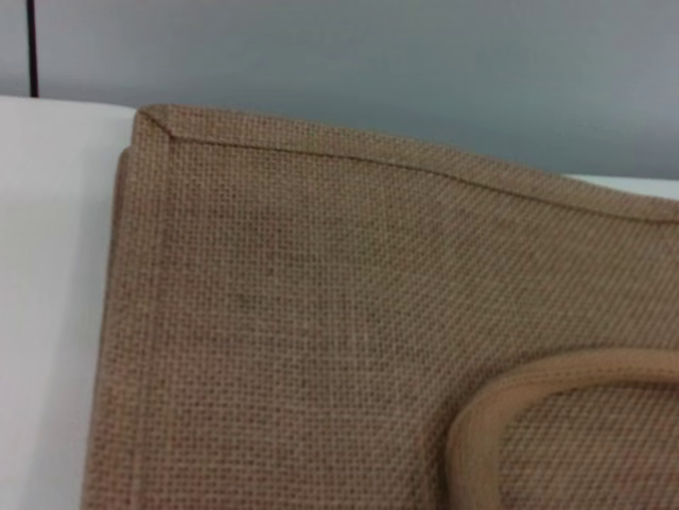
<question>The spot at [109, 125] to the spot at [47, 180], how far, in cm? Round it. Don't use digits.</question>
<answer>Three centimetres.</answer>
<question>How far off is the spot at [520, 102] from whoever took this picture, in cm? Round it. Don't use digits.</question>
<answer>Twenty-nine centimetres.</answer>
<question>Report the depth value at the spot at [47, 180]. Use cm. Round it. Don't use digits.</question>
<answer>Twenty-three centimetres.</answer>
<question>Which one is more distant from the lens: the spot at [464, 24] or the spot at [664, 167]?</question>
<answer>The spot at [664, 167].</answer>
<question>So how far is the spot at [435, 49] from the spot at [520, 102], in cm? Round it. Don't use digits.</question>
<answer>Five centimetres.</answer>
